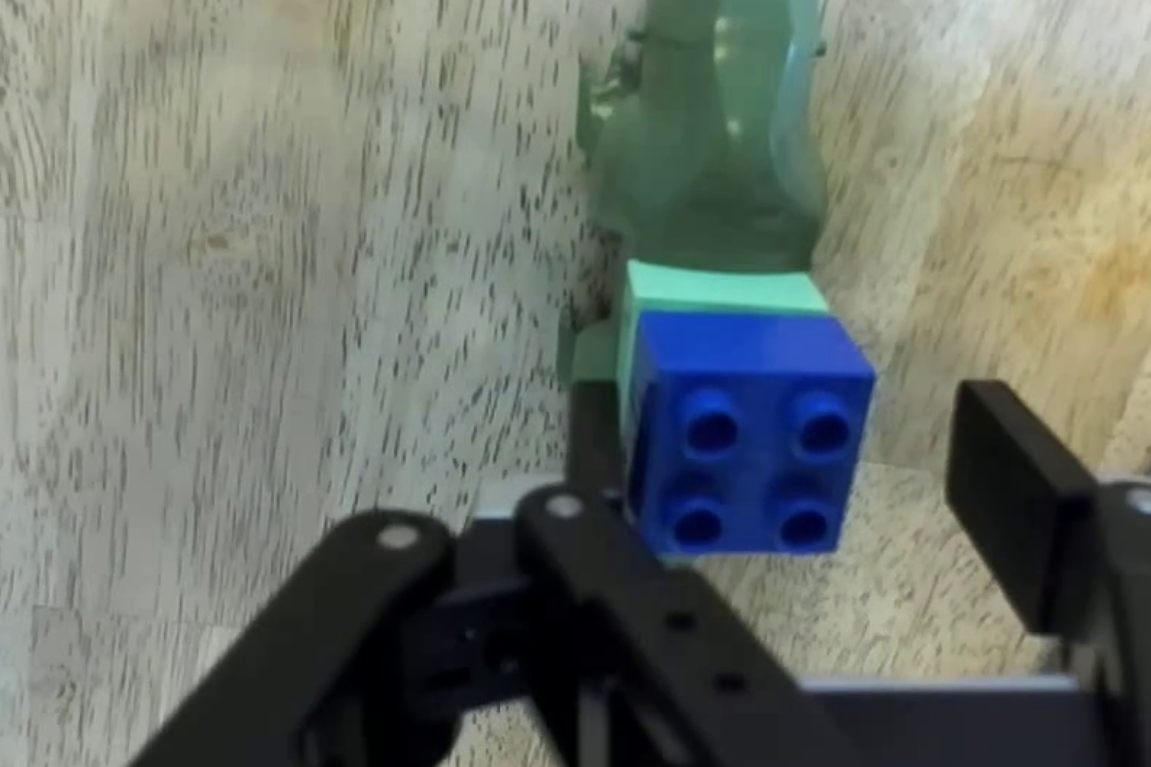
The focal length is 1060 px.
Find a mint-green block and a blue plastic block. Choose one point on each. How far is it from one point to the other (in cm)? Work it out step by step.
Mint-green block: at (660, 287), depth ≈ 17.5 cm
Blue plastic block: at (750, 382), depth ≈ 15.0 cm
Gap across the image ≈ 1.8 cm
Depth gap = 17.5 - 15.0 = 2.5 cm
Distance = √(gap across the image² + depth gap²) = √(1.8² + 2.5²) = 3.1 cm
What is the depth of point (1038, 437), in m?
0.142
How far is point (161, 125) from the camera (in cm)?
21.8
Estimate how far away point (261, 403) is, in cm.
24.4
